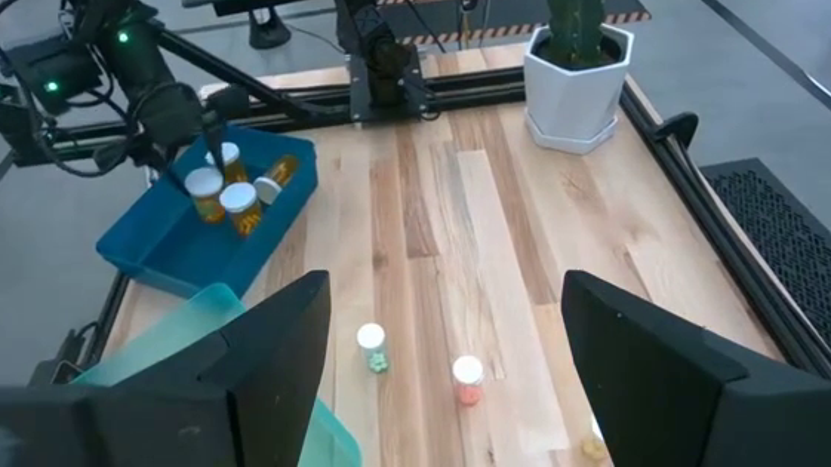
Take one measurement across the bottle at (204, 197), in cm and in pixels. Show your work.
True size ≈ 7.4 cm
Edge pixels: (203, 168), (206, 221)
Size in the image = √((206 - 203)² + (221 - 168)²) = 53 px
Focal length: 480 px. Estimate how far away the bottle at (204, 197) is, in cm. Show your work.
Distance = focal length · true size / size in the image = 480 · 7.4 / 53 = 67.0 cm
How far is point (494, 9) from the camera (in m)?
2.882
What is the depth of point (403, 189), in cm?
69.5
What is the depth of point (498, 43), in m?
2.616
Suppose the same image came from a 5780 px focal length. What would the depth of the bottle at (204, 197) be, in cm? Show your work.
Distance = focal length · true size / size in the image = 5780 · 7.4 / 53 = 807.0 cm
